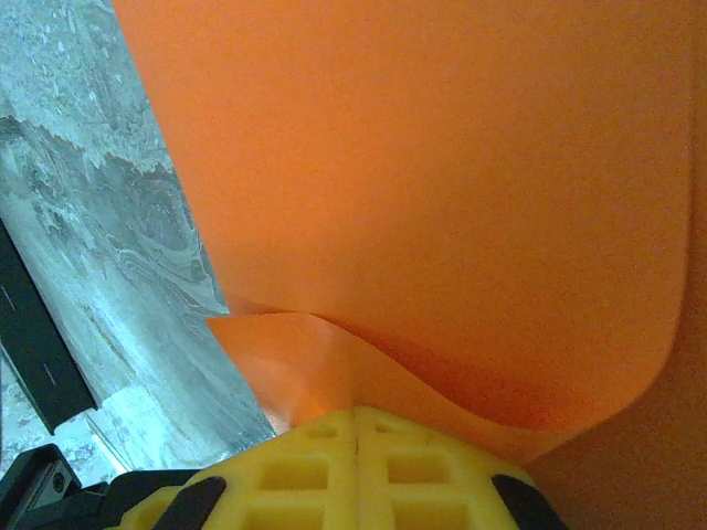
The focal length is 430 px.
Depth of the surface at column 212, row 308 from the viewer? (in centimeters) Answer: Approximately 12.7cm
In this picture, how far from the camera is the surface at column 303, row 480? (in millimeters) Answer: Approximately 71mm
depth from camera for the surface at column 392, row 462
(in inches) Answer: Approximately 2.7in
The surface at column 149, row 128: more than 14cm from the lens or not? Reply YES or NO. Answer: NO
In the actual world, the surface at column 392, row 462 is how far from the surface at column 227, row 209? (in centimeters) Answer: Approximately 6.3cm
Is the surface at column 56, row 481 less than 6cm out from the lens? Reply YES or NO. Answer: NO
